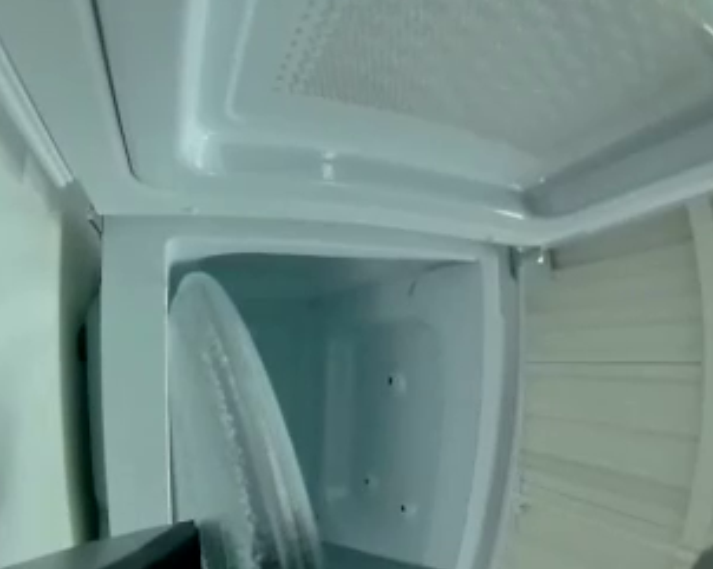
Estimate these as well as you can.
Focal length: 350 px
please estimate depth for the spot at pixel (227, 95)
90 mm.
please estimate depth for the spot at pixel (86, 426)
127 mm.
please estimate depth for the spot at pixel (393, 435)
321 mm.
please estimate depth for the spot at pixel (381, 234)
193 mm.
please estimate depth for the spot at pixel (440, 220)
179 mm.
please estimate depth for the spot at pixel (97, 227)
133 mm.
